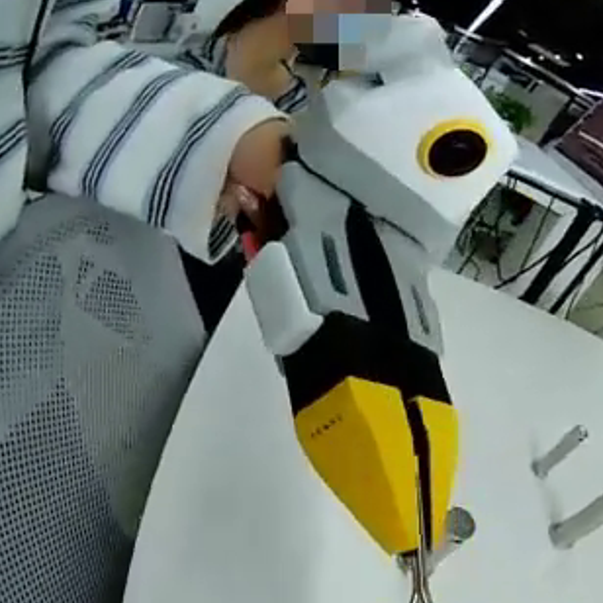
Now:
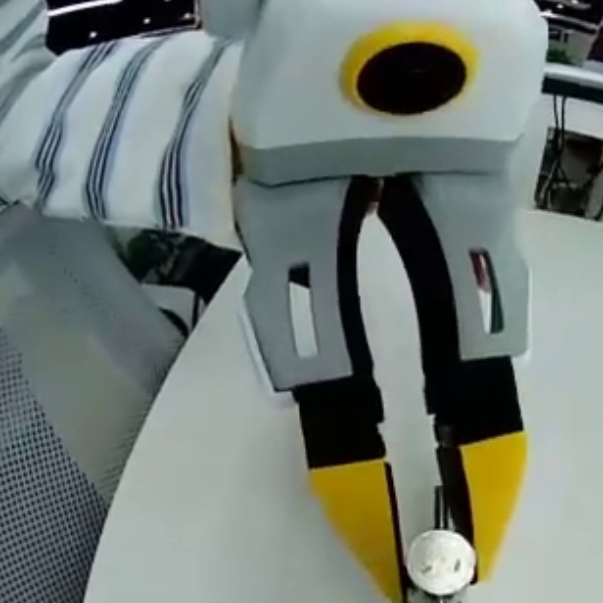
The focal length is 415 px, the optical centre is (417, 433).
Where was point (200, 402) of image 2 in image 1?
[231, 395]
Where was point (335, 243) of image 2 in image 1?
moved
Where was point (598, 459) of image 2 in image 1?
[503, 481]
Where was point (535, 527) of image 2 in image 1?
hidden
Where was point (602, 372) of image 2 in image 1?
[509, 424]
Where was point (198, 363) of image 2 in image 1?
[224, 361]
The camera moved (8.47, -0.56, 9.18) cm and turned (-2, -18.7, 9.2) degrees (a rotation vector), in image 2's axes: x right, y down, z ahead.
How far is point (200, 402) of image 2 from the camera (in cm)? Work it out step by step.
Same point in image 1: (231, 395)
Lens distortion: too large to triangulate
Depth: about 22.1 cm
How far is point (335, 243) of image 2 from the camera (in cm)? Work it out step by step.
Same point in image 1: it moved, so can't triangulate
Depth: about 10.4 cm
